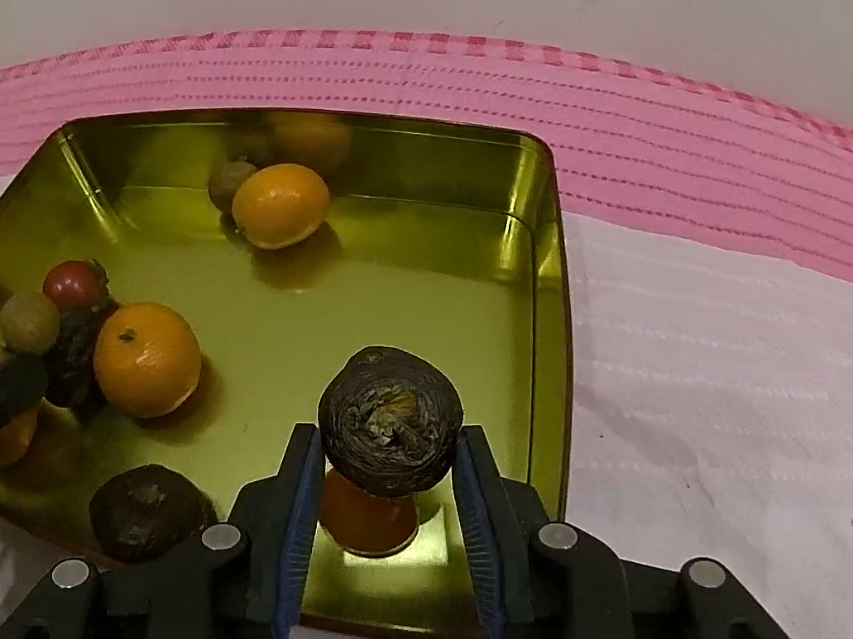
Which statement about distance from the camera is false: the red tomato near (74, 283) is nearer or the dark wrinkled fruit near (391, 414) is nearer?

The red tomato is nearer

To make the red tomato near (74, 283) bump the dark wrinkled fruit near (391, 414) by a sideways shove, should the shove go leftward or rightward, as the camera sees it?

Rightward

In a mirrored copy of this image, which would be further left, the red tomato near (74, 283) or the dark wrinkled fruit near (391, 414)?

The dark wrinkled fruit

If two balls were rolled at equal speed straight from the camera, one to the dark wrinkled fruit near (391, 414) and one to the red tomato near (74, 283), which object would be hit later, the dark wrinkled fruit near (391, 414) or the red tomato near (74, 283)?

The red tomato

